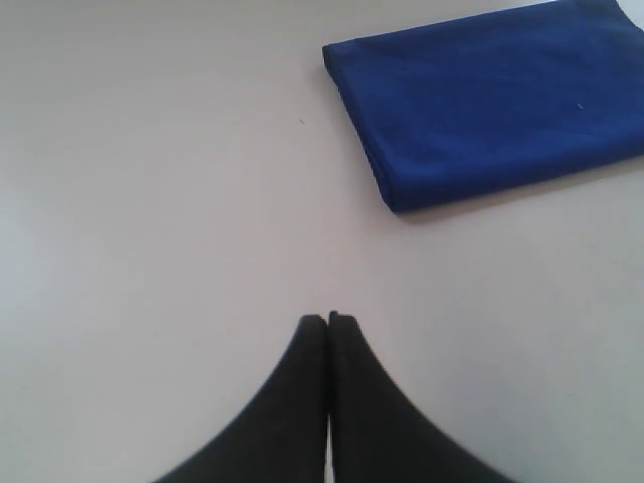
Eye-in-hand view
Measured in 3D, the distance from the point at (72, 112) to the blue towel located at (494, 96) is 14 inches.
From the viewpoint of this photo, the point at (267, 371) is 12 inches away.
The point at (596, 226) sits 15 inches from the camera.
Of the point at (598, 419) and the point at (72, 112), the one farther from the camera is the point at (72, 112).
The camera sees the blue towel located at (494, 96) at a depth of 17 inches.
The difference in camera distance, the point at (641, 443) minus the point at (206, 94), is -6 inches.
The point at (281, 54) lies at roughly 19 inches from the camera.
